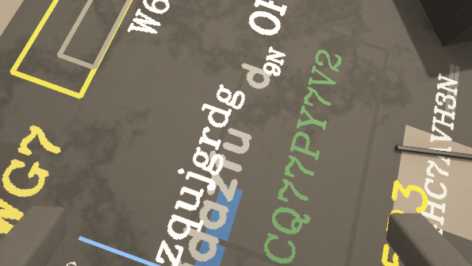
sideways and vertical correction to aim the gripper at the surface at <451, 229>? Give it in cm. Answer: Right 11.9 cm; down 5.2 cm
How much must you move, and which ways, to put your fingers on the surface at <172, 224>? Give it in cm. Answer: Left 2.5 cm; down 4.2 cm; forward 6.8 cm
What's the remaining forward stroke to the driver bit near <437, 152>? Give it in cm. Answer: About 9.7 cm
